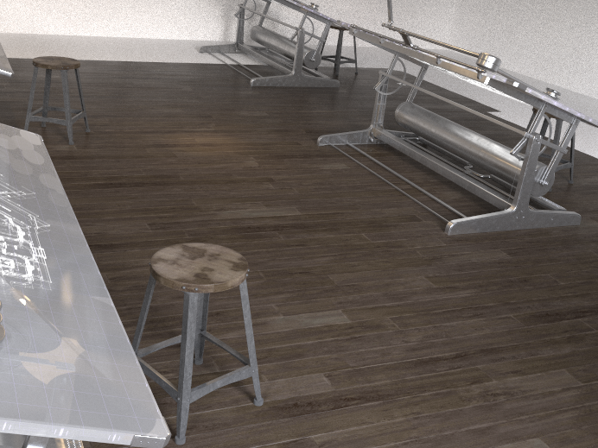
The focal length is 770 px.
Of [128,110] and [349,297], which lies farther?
[128,110]

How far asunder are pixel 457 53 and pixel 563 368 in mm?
8692

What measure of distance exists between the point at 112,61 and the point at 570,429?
6430 millimetres

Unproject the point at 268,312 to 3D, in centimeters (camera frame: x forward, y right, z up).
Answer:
(327, -13, -38)

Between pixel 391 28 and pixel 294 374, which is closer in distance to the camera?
pixel 294 374

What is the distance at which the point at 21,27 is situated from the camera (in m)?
8.91

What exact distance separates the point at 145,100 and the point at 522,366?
14.4 ft

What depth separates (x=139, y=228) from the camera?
3954mm

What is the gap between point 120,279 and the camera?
3396 mm

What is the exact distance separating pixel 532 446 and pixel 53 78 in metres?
5.68

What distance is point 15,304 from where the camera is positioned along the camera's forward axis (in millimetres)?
1703

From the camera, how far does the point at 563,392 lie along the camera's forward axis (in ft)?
9.62

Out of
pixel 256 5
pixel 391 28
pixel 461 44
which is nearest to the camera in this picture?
pixel 391 28

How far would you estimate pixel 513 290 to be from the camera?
147 inches

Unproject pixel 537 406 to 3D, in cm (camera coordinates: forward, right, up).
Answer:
(282, 87, -67)

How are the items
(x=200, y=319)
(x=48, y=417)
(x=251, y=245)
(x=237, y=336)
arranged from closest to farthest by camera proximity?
(x=48, y=417)
(x=200, y=319)
(x=237, y=336)
(x=251, y=245)

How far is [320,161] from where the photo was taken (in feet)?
17.7

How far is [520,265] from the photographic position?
4044mm

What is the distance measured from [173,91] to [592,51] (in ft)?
16.5

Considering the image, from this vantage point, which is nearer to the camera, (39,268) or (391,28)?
(39,268)

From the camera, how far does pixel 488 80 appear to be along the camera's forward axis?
4.13 m

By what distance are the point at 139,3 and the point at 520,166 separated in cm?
622

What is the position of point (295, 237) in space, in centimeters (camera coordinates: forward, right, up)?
(406, -2, -7)
